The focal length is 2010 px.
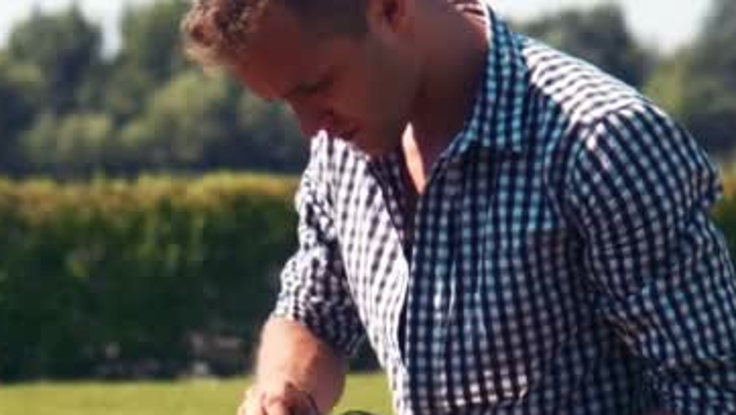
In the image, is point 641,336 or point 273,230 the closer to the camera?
point 641,336

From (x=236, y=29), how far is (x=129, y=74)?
2934 inches

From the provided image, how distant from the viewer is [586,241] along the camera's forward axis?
2.82m

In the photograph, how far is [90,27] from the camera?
7630 centimetres

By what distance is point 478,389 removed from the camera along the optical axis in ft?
9.70

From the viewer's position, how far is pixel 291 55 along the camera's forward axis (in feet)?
9.20

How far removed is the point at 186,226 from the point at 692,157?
1531 centimetres

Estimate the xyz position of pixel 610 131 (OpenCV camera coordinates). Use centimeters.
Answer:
(33, -10, 278)

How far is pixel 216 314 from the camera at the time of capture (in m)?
17.9

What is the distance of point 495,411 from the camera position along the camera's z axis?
2.97 m

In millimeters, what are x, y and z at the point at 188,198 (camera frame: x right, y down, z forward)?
(-1625, -83, 18152)

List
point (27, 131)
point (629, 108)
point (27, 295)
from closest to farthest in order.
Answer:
point (629, 108)
point (27, 295)
point (27, 131)

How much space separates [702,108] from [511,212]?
258ft

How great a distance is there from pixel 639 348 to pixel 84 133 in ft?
226

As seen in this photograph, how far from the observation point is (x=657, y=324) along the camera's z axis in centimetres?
279

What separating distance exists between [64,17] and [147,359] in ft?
195

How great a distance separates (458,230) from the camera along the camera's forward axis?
294cm

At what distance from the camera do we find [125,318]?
57.6 ft

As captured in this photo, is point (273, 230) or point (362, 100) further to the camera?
point (273, 230)

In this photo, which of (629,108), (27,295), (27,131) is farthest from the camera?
(27,131)

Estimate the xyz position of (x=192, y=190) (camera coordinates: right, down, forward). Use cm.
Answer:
(-160, -16, 1825)

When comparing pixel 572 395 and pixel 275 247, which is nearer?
pixel 572 395

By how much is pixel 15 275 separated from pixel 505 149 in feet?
48.6
